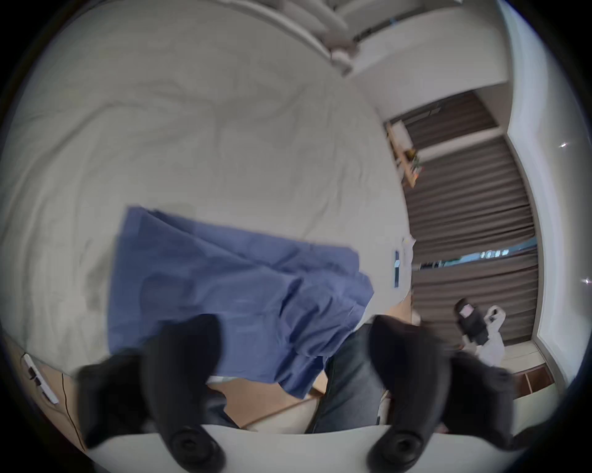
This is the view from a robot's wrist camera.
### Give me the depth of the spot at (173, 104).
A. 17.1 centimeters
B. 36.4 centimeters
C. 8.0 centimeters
A.

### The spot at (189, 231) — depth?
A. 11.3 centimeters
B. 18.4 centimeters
B.

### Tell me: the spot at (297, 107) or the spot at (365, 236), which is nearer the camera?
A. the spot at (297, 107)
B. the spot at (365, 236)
A.

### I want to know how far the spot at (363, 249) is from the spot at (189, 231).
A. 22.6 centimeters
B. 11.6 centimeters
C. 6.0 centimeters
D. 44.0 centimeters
D.

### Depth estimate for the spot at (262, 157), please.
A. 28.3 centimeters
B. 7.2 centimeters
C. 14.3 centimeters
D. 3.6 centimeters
A.

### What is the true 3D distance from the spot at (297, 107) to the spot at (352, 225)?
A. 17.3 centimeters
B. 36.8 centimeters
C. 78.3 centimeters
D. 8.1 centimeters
B.

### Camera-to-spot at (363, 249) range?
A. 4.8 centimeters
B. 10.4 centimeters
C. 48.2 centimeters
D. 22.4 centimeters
C.

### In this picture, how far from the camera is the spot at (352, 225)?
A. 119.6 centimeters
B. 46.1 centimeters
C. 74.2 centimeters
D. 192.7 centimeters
B.

